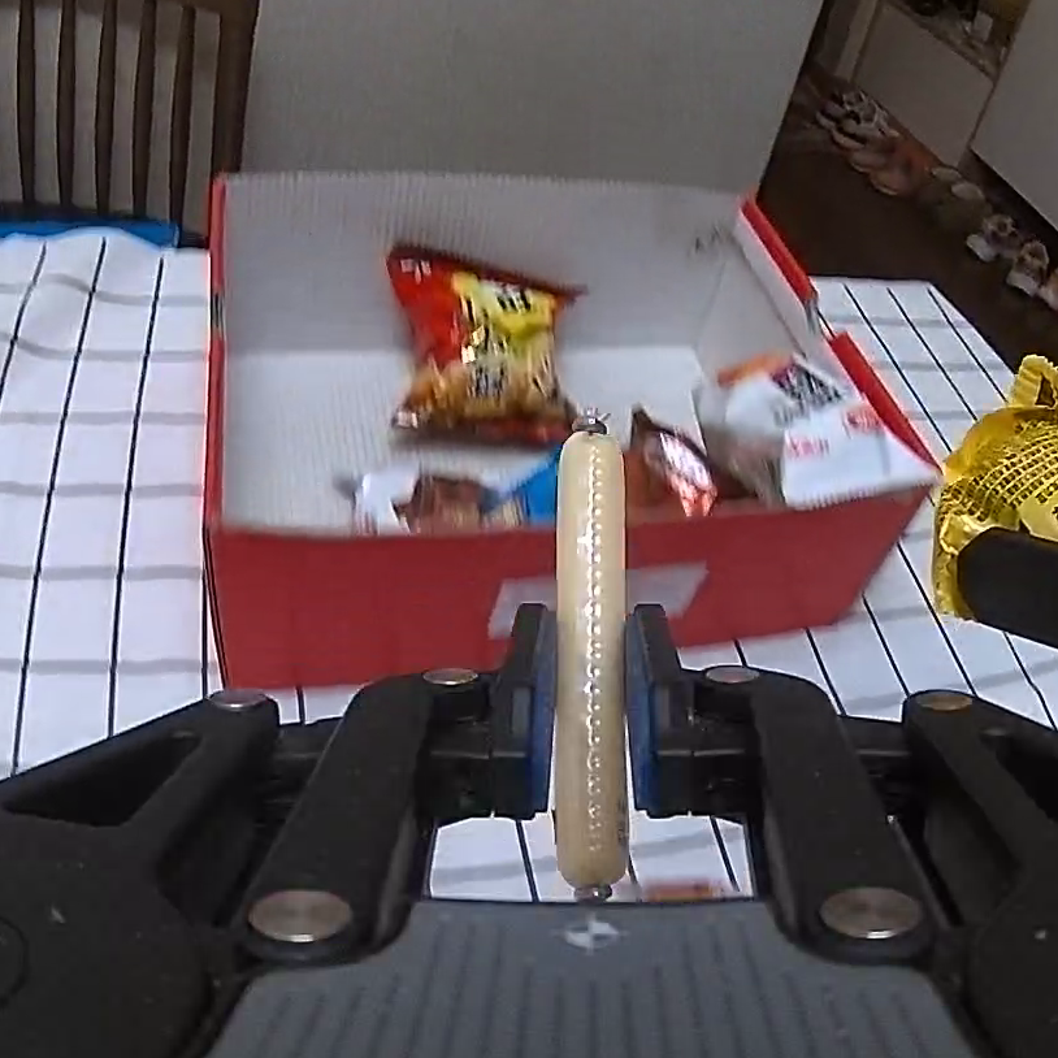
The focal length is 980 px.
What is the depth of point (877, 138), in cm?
270.4
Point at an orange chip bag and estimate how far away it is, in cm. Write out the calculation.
Position in the image: (485, 382)
Edge pixels: (480, 439), (482, 266)
Size in the image = √((482 - 480)² + (439 - 266)²) = 173 px
True size ≈ 8.4 cm
Depth = focal length × true size / size in the image = 980 × 8.4 / 173 = 47.6 cm
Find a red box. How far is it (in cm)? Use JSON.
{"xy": [688, 283], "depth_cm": 53.7}
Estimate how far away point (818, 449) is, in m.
0.36
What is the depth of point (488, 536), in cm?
30.5
